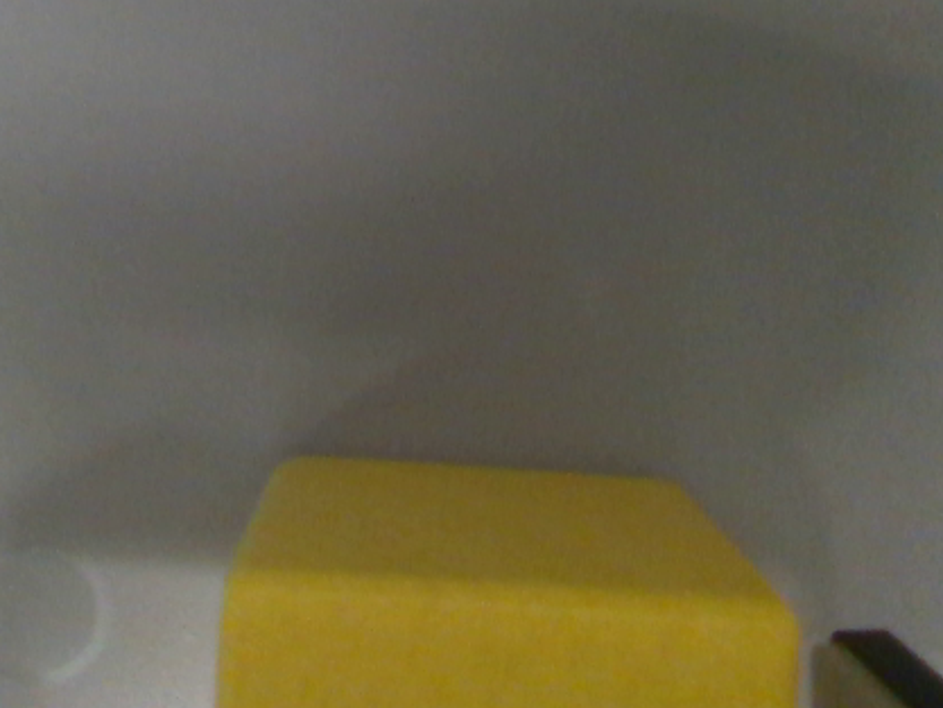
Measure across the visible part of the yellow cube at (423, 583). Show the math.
True size ≈ 4.4 cm
Edge pixels: (229, 583), (770, 583)
Size in pixels = 770 - 229 = 541 px
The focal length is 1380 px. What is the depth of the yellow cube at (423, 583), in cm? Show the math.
Distance from the camera = focal length * true size / size in pixels = 1380 * 4.4 / 541 = 11.2 cm
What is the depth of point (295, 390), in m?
0.148
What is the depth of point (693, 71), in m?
0.147
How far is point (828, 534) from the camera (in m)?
0.148
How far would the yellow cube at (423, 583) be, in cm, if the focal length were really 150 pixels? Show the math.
Distance from the camera = focal length * true size / size in pixels = 150 * 4.4 / 541 = 1.2 cm
